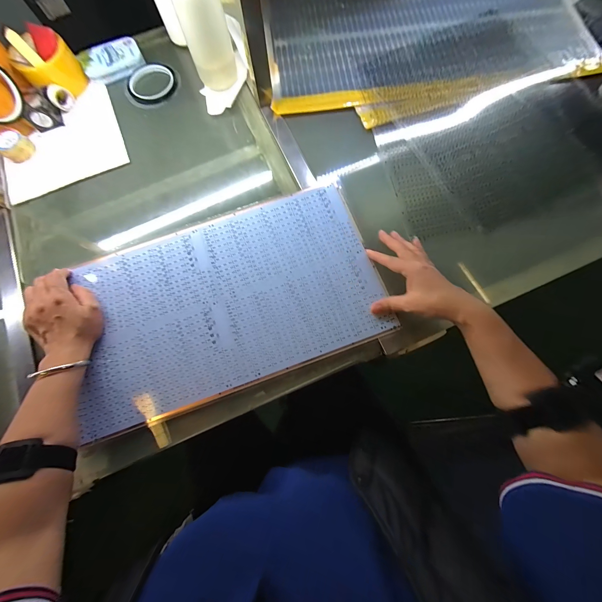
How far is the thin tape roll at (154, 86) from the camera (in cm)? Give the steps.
Opposite edges: (127, 83), (176, 83)
Physical size ≈ 9.4 cm
Size in the image = 176 - 127 = 49 px
Focal length ≈ 260 px
Depth = focal length · physical size / size in the image = 260 · 9.4 / 49 = 49.9 cm
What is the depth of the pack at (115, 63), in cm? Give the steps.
Opposite edges: (84, 71), (140, 51)
Physical size ≈ 11.5 cm
Size in the image = √((140 - 84)² + (71 - 51)²) = 59 px
Depth = focal length · physical size / size in the image = 260 · 11.5 / 59 = 50.7 cm
